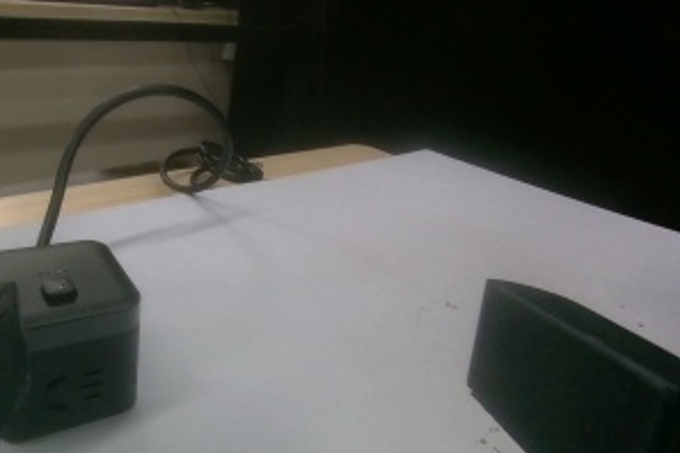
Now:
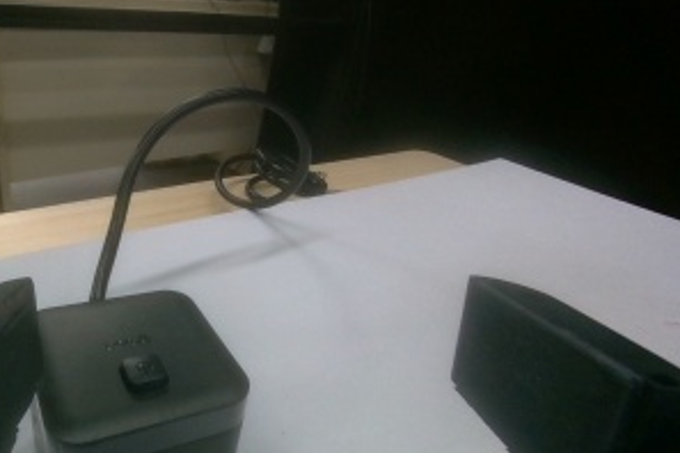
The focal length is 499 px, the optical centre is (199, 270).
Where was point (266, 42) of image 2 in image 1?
[229, 49]
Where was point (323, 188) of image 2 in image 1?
[259, 176]
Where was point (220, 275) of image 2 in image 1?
[154, 245]
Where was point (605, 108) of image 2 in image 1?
[527, 105]
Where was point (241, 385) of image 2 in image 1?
[133, 297]
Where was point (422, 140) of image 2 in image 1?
[374, 139]
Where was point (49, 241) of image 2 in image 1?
[7, 224]
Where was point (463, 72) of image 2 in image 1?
[407, 74]
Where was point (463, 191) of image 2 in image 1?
[384, 176]
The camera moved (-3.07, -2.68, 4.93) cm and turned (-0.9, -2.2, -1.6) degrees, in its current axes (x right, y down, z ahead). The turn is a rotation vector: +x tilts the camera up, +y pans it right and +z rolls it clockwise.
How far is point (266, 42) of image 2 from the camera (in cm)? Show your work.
In image 1: (229, 49)
Lens distortion: small
With the camera's turn undone = (229, 49) rotated by (0.9, 2.2, 1.6) degrees = (255, 40)
Shift in x = 255 - 266 = -11 px
Pixels from centre = 255 - 199 = 56 px
Depth = (focal length · move right - pixels from centre · move ahead) / shift = (499 · (-3.07) - 56 · 4.93) / (-11) = (-1531.93 - 276.08) / (-11) = -1808.01 / (-11) = 164.4 cm
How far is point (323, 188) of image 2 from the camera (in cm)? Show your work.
In image 1: (259, 176)
Lens distortion: small
With the camera's turn undone = (259, 176) rotated by (0.9, 2.2, 1.6) degrees = (281, 169)
Shift in x = 281 - 323 = -42 px
Pixels from centre = 281 - 199 = 82 px
Depth = (focal length · move right - pixels from centre · move ahead) / shift = (499 · (-3.07) - 82 · 4.93) / (-42) = (-1531.93 - 404.26) / (-42) = -1936.19 / (-42) = 46.1 cm
